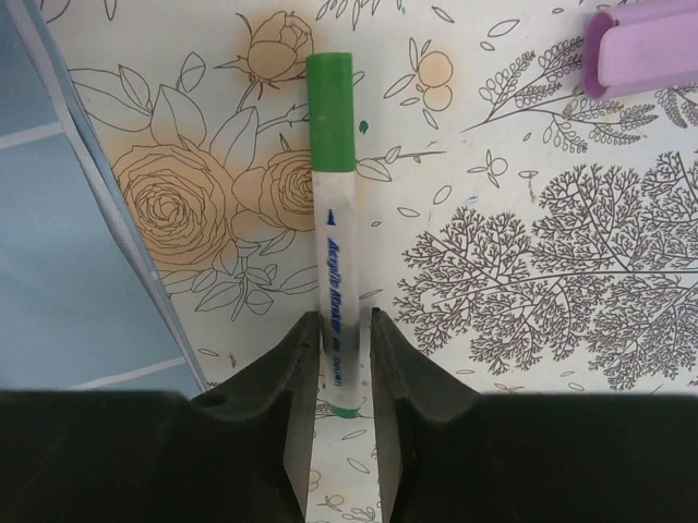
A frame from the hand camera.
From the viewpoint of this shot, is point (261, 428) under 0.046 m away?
no
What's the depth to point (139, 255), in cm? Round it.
13 cm
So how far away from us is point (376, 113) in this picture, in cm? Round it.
13 cm
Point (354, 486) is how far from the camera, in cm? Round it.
19 cm
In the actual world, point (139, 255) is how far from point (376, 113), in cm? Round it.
9 cm
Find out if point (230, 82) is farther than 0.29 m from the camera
no
